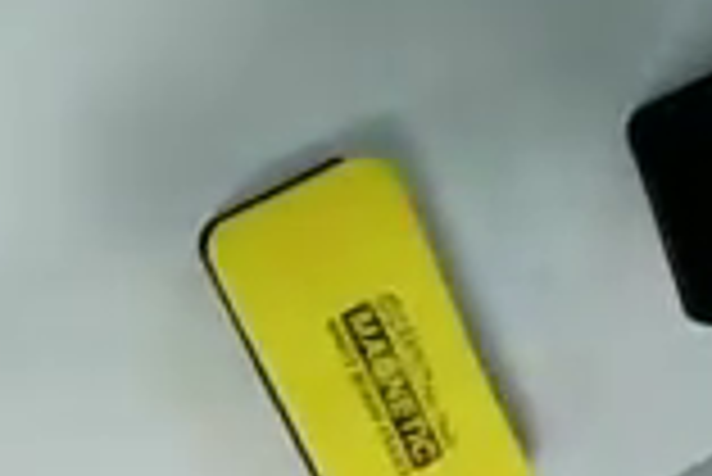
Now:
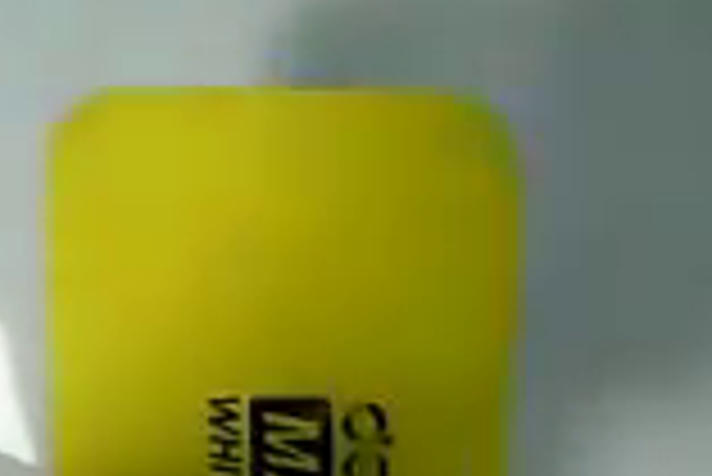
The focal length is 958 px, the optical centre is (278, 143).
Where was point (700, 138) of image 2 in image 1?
[344, 160]
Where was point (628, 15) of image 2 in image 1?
[277, 79]
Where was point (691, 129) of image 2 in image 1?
[336, 154]
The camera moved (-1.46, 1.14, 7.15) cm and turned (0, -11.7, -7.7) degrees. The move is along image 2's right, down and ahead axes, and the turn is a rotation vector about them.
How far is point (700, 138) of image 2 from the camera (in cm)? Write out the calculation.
In image 1: (344, 160)
Lens distortion: too large to triangulate
Estimated depth ≈ 17.4 cm
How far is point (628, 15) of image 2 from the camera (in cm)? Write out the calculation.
In image 1: (277, 79)
Lens distortion: too large to triangulate
Estimated depth ≈ 17.4 cm
